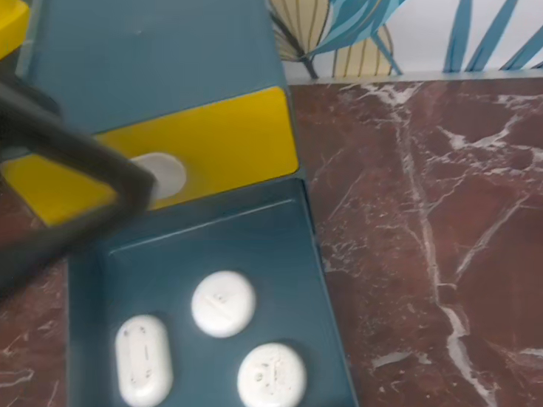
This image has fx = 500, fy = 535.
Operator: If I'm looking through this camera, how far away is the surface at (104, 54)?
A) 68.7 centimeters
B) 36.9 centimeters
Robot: B)
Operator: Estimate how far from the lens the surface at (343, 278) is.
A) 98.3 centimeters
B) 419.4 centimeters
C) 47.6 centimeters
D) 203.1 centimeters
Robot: C)
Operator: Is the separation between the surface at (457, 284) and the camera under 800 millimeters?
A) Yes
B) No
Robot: A)
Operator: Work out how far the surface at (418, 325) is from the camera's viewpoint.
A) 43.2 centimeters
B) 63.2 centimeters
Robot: A)
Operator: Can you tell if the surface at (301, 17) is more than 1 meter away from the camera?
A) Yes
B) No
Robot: B)
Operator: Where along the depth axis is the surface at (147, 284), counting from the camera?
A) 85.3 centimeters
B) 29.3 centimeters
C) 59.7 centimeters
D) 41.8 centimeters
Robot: D)
